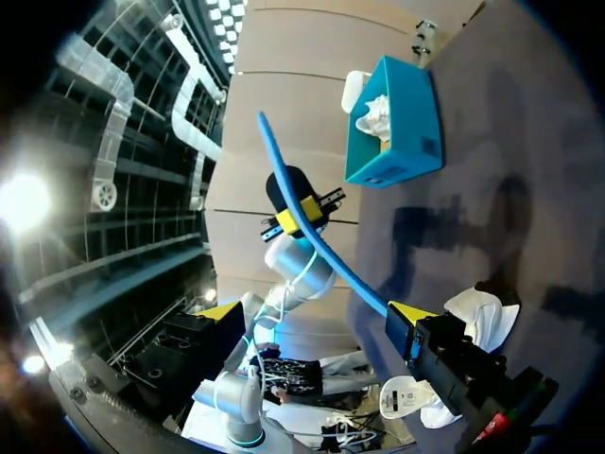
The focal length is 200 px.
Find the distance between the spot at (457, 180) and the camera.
Around 32.1 cm.
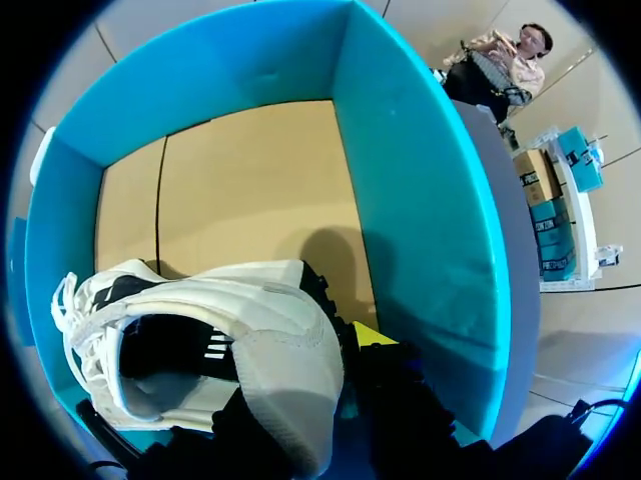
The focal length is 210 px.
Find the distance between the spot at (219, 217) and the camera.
Around 17.6 cm.
